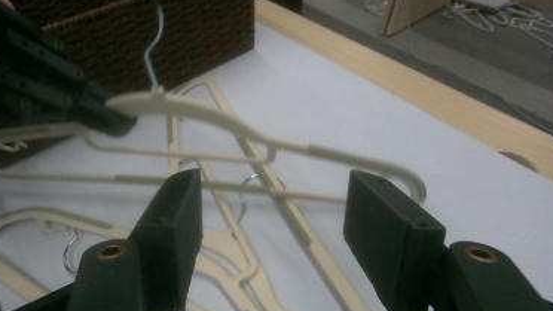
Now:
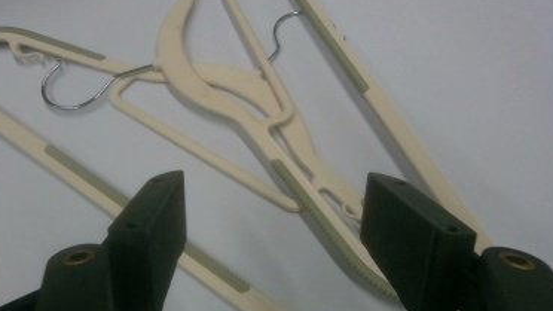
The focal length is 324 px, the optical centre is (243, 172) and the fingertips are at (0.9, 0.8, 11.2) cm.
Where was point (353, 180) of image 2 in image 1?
out of view
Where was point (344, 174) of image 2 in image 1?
out of view
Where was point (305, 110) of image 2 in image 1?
[267, 264]
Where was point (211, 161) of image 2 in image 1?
out of view
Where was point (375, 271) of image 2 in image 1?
out of view
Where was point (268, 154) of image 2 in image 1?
[240, 306]
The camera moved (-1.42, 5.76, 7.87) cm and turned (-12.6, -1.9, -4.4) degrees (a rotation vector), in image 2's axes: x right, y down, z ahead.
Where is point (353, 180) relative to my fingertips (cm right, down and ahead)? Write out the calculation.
In image 1: out of view, so can't triangulate
Depth by eye ≈ 18.8 cm
Right of the camera = (x - centre x) × depth / focal length = (353 - 243) × 18.8 / 324 = 6.4 cm
Down from the camera = (y - centre y) × depth / focal length = (180 - 172) × 18.8 / 324 = 0.5 cm
From the fingertips = (right, down, depth) - fingertips = (6.4, 0.5, 18.8) - (0.9, 0.8, 11.2) = (5.5, -0.3, 7.6) cm
Would the fingertips close on that exact spot? no
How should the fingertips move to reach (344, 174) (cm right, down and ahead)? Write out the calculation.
In image 1: out of view, so can't triangulate
Depth by eye ≈ 19.0 cm
Right of the camera = (x - centre x) × depth / focal length = (344 - 243) × 19.0 / 324 = 5.9 cm
Down from the camera = (y - centre y) × depth / focal length = (174 - 172) × 19.0 / 324 = 0.1 cm
From the fingertips = (right, down, depth) - fingertips = (5.9, 0.1, 19.0) - (0.9, 0.8, 11.2) = (5.0, -0.7, 7.8) cm
Would the fingertips close on that exact spot? no
